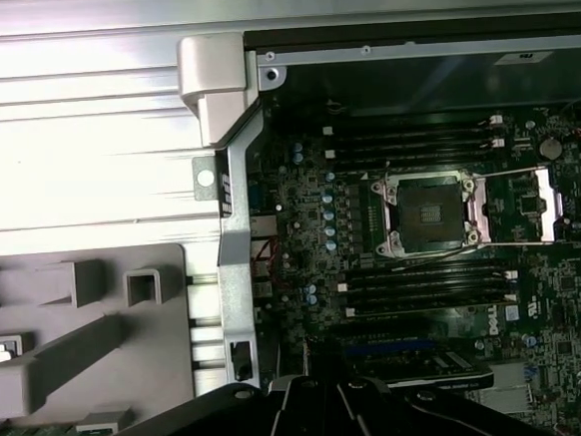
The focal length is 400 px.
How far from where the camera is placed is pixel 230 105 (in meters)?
0.21

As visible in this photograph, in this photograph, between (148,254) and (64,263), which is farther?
(148,254)

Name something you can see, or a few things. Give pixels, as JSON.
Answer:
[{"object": "grey fixture plate", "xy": [72, 321]}]

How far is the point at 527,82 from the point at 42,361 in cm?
38.0

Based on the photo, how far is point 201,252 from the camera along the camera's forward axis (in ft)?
1.21

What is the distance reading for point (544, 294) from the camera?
350 mm

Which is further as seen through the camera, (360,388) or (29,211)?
(29,211)

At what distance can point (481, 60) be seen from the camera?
0.763 ft

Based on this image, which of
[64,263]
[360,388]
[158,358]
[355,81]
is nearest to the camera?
[360,388]

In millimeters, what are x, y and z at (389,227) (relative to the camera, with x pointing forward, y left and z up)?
(347, -88, -9)

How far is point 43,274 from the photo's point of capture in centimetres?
36.4

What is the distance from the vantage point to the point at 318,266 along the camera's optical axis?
0.35m

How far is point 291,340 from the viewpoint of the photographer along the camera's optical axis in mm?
349

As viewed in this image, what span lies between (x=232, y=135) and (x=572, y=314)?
34.4 cm

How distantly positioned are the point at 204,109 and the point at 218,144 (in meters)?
0.02

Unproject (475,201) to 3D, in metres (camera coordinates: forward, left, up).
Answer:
(0.343, -0.163, 0.015)

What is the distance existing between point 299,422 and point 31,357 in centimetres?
21.9

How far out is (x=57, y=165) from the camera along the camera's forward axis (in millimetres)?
372
